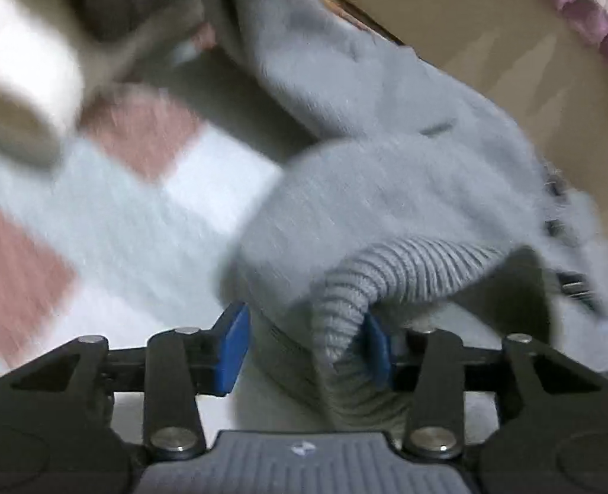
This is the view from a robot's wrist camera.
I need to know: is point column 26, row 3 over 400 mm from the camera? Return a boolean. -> False
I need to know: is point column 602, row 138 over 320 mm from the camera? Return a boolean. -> True
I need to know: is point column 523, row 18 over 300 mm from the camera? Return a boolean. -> True
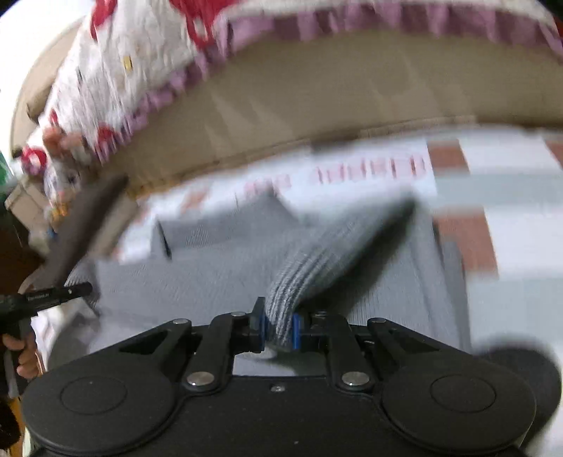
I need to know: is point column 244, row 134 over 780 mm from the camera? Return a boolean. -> False
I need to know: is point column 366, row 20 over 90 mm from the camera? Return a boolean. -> True
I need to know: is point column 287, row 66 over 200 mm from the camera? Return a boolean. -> True
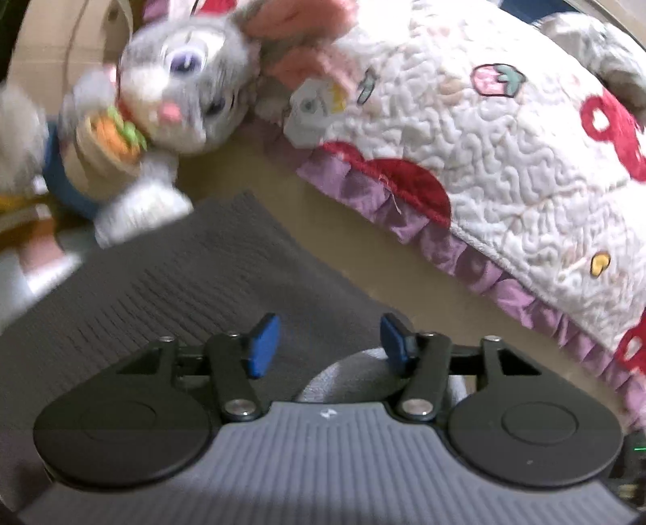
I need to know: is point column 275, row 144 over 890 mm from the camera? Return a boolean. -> False
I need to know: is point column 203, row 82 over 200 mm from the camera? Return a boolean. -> True
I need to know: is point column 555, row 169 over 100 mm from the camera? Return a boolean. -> True
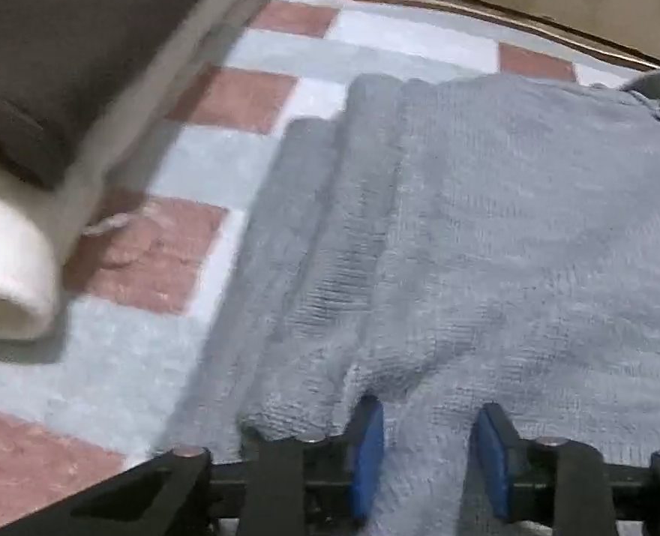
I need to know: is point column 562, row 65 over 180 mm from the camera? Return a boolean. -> True
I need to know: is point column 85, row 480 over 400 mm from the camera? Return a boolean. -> False
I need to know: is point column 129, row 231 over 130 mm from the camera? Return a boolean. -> True
